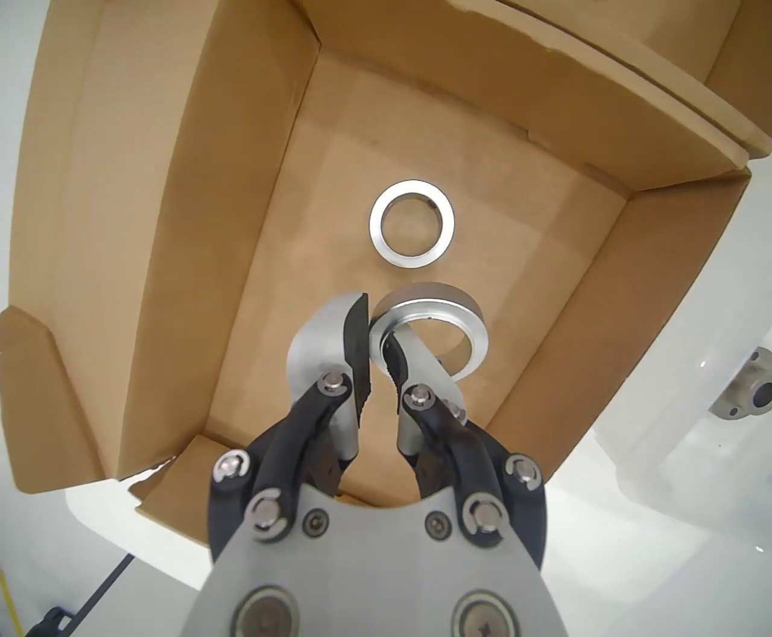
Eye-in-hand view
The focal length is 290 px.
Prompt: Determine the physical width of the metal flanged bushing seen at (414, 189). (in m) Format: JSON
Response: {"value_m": 0.049}

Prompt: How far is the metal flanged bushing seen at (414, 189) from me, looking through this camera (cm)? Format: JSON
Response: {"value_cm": 16.2}

